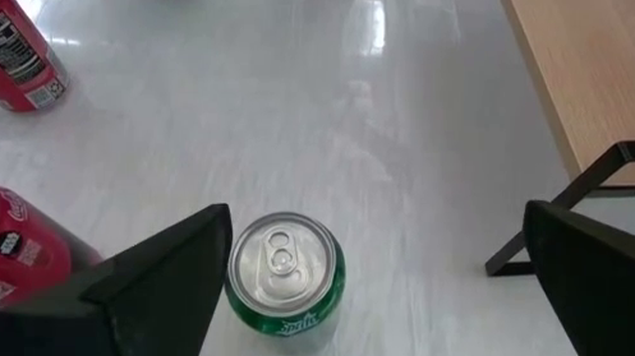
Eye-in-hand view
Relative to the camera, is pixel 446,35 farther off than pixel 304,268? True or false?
True

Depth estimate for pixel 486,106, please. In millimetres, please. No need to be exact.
422 millimetres

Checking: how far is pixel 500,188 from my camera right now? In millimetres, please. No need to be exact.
375 millimetres

